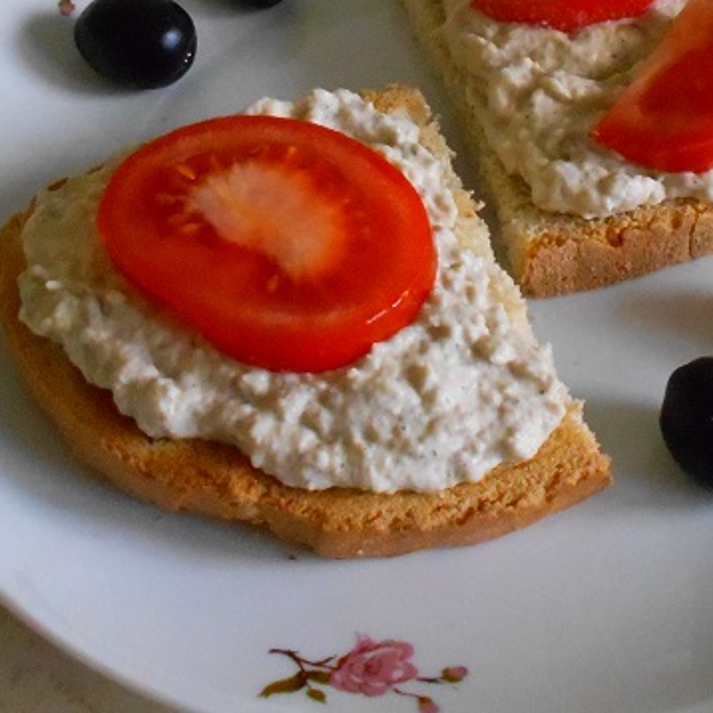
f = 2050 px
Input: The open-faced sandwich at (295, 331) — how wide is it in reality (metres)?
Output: 0.115 m
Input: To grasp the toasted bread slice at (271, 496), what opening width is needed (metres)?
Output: 0.104 m
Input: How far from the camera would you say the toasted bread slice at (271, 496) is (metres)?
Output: 0.355 m
